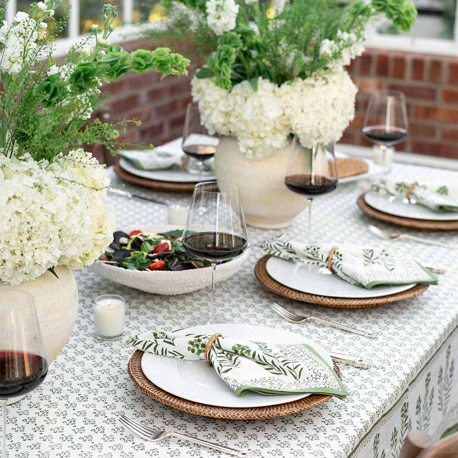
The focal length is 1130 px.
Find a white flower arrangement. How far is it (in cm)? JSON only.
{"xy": [278, 111], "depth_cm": 234.3}
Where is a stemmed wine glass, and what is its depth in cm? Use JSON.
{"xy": [215, 226], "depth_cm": 190.6}
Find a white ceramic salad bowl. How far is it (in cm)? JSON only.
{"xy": [167, 276], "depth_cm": 201.1}
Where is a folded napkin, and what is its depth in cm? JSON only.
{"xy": [249, 362], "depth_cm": 174.7}
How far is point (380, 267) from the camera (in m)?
2.116
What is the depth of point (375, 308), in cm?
209.5
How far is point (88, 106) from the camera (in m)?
1.633
